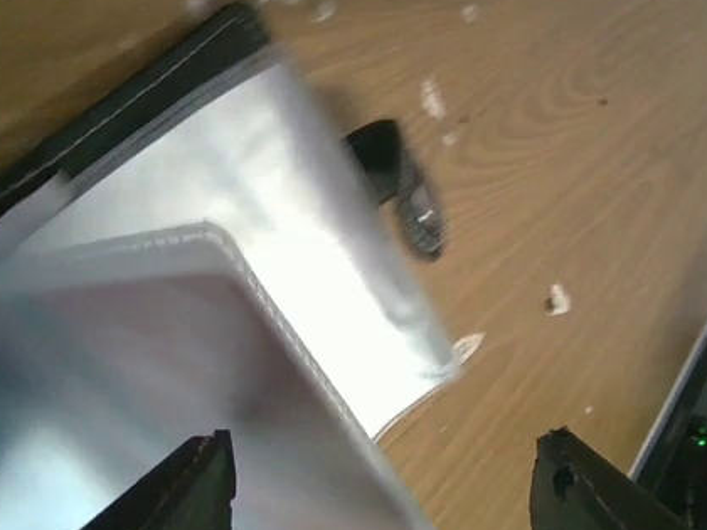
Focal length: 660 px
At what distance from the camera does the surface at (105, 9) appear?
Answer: 120 mm.
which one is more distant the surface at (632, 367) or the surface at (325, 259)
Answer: The surface at (632, 367).
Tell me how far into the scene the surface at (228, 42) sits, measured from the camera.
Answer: 134 mm.
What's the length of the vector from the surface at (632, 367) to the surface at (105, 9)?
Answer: 295 mm.
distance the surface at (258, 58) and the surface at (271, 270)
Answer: 45 mm.
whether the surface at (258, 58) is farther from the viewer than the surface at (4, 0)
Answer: Yes.
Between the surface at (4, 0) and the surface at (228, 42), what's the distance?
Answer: 41 mm.
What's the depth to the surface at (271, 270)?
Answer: 139 mm.
